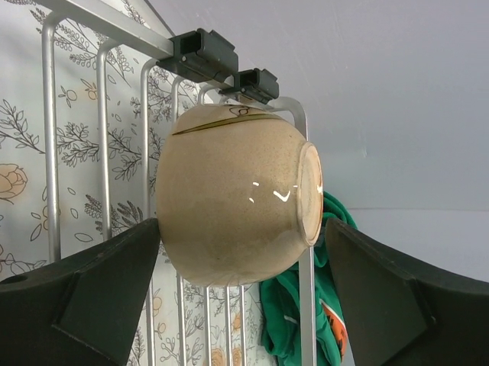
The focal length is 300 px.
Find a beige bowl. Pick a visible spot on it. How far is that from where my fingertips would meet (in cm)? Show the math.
Where the fingertips would meet: at (242, 224), depth ≈ 14.9 cm
Beige bowl: at (240, 178), depth ≈ 12.1 cm
Ahead = object depth - fingertip depth = 12.1 - 14.9 = -2.8 cm
Right of the fingertips ≈ 0.0 cm
Down from the fingertips ≈ -2.2 cm
Total distance = sqrt(ahead^2 + right^2 + down^2) = sqrt((-2.8)^2 + 0.0^2 + (-2.2)^2) = 3.6 cm
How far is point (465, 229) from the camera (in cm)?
47.2
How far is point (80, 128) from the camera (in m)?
0.166
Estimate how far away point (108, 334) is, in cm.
9.3
